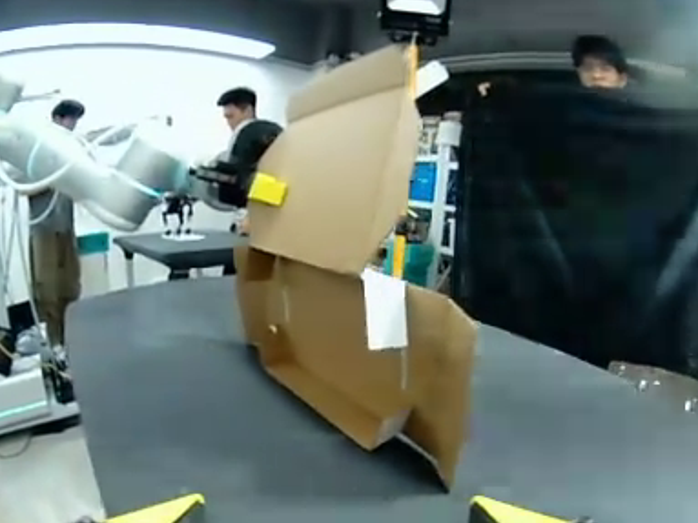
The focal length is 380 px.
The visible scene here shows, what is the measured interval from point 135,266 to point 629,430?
3.00 metres

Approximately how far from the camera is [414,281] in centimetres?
301.1

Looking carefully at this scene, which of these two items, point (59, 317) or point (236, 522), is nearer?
point (236, 522)

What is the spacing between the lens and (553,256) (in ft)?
3.07

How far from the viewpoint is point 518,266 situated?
1015 mm

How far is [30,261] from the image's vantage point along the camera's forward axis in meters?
1.89

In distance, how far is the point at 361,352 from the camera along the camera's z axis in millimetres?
337

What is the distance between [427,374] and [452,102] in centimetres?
346.9

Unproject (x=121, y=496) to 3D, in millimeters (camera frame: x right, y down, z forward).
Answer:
(-161, 154, 192)

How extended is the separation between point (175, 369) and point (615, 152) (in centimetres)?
107.7

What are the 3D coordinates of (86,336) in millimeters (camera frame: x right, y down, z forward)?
(-399, 91, 475)

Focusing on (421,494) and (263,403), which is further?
(263,403)

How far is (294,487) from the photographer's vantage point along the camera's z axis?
0.23m

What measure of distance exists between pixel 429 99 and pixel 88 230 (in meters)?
3.14

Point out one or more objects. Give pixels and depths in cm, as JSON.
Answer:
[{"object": "box", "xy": [334, 354], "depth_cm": 37.3}, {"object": "white label", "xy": [383, 308], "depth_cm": 25.6}]

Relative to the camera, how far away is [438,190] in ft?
10.01

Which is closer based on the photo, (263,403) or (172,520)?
(172,520)

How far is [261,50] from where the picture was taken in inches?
121.56
